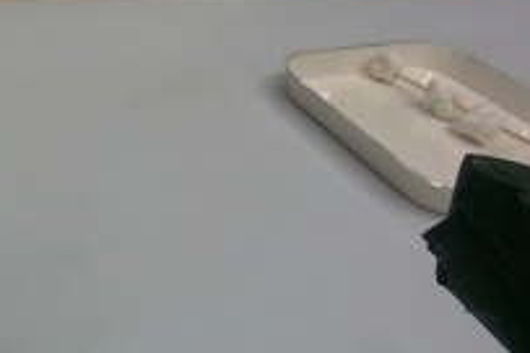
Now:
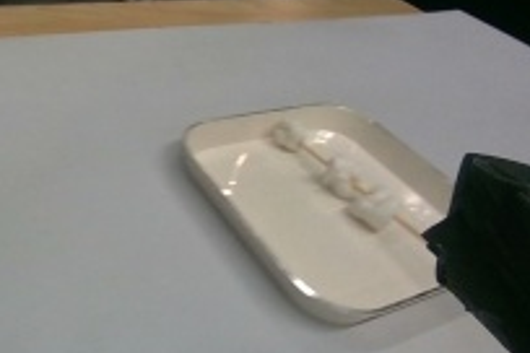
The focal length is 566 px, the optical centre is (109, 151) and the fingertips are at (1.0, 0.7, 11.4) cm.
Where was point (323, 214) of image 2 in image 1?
[430, 132]
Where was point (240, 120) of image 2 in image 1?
[338, 53]
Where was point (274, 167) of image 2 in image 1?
[375, 95]
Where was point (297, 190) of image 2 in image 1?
[402, 113]
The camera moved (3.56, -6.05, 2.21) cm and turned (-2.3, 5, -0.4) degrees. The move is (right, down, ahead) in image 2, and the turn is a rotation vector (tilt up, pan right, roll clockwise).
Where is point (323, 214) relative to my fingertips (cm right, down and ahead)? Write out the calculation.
Match in image 1: (430, 132)
Lens distortion: small
Corrected for the turn = (430, 132) rotated by (2.3, -5, 0.4) degrees = (368, 113)
Shift in y = 113 - 214 = -101 px
Pixels from centre = 113 - 151 = -38 px
Depth = (focal length * move down - pixels from centre * move ahead) / shift = (566 * (-6.05) - (-38) * 2.21) / (-101) = (-3424.3 - (-83.98)) / (-101) = -3340.32 / (-101) = 33.1 cm
Right of the camera = (x - centre x) * depth / focal length = (323 - 109) * 33.1 / 566 = 12.5 cm
Down from the camera = (y - centre y) * depth / focal length = (214 - 151) * 33.1 / 566 = 3.7 cm
Offset = (right, down, depth) - fingertips = (12.5, 3.7, 33.1) - (1.0, 0.7, 11.4) = (11.5, 3.0, 21.7) cm
Between the fingers? no
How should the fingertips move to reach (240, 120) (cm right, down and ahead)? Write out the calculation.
Match in image 1: (338, 53)
Lens distortion: small
Corrected for the turn = (338, 53) rotated by (2.3, -5, 0.4) degrees = (285, 34)
Shift in y = 34 - 120 = -86 px
Pixels from centre = 34 - 151 = -117 px
Depth = (focal length * move down - pixels from centre * move ahead) / shift = (566 * (-6.05) - (-117) * 2.21) / (-86) = (-3424.3 - (-258.57)) / (-86) = -3165.73 / (-86) = 36.8 cm
Right of the camera = (x - centre x) * depth / focal length = (240 - 109) * 36.8 / 566 = 8.5 cm
Down from the camera = (y - centre y) * depth / focal length = (120 - 151) * 36.8 / 566 = -2.0 cm
Offset = (right, down, depth) - fingertips = (8.5, -2.0, 36.8) - (1.0, 0.7, 11.4) = (7.5, -2.7, 25.4) cm
Between the fingers? no
